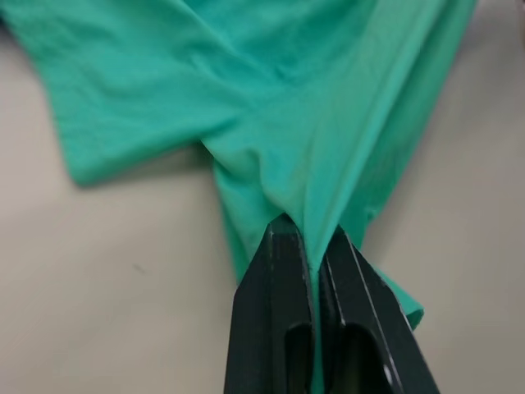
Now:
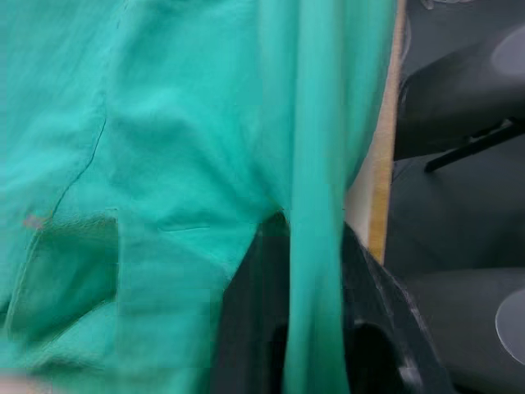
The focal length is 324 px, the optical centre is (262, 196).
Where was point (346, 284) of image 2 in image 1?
on the gripper
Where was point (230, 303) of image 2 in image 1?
on the gripper
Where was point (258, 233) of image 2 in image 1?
on the gripper
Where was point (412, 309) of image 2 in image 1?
on the gripper
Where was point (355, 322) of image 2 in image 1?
on the gripper
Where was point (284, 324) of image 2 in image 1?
on the gripper
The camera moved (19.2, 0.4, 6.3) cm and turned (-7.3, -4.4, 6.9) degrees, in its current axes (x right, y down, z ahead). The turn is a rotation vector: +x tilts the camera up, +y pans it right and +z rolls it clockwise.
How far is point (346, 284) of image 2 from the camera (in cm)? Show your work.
Same point in image 1: it moves with the camera, so can't triangulate
Depth by eye ≈ 6.2 cm
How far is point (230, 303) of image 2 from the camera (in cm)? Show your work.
Same point in image 1: it moves with the camera, so can't triangulate
Depth by eye ≈ 6.1 cm
